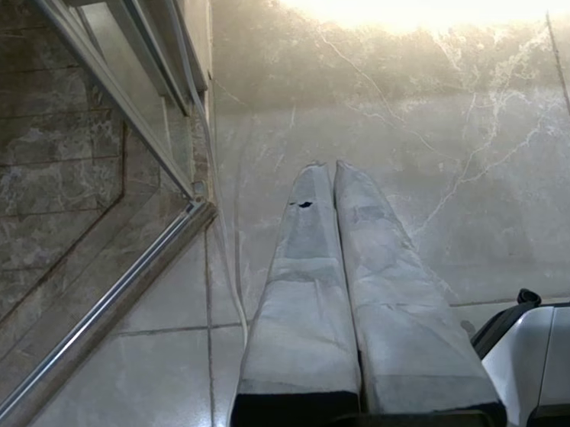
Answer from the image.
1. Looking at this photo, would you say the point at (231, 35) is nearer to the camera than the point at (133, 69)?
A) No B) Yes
A
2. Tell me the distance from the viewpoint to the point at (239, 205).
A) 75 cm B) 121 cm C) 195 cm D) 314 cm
A
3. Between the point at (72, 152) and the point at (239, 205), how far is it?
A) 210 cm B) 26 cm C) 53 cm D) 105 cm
B
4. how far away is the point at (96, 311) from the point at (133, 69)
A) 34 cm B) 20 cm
A
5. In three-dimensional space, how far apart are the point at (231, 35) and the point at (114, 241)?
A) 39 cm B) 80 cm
A
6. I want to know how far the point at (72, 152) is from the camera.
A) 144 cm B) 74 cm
B
